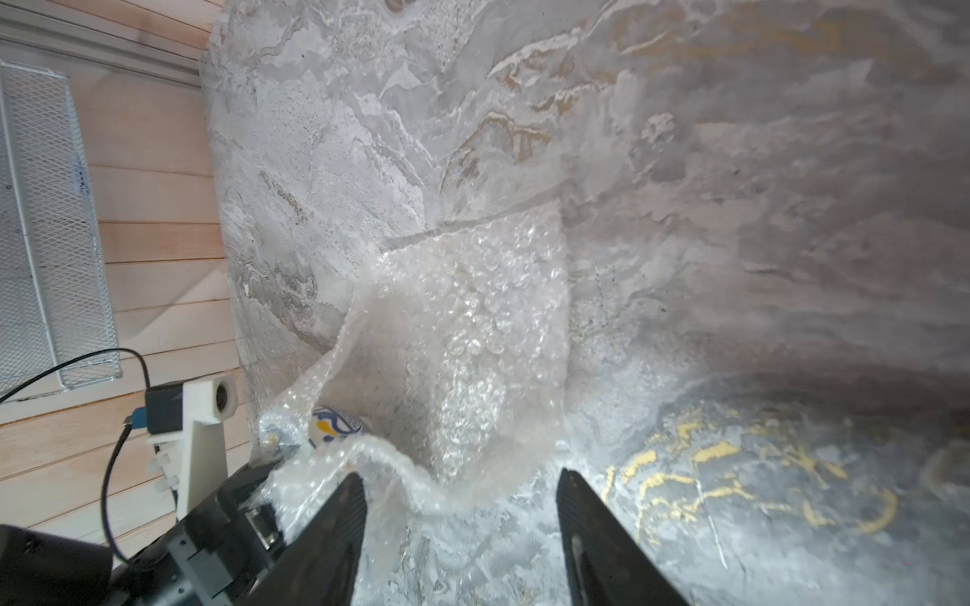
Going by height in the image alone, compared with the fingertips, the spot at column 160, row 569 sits lower.
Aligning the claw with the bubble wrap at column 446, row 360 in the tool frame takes 1.5 centimeters to the left and 2.9 centimeters down.
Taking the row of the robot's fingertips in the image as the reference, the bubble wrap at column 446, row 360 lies above it.
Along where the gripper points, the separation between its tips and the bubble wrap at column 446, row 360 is 9.8 centimeters.
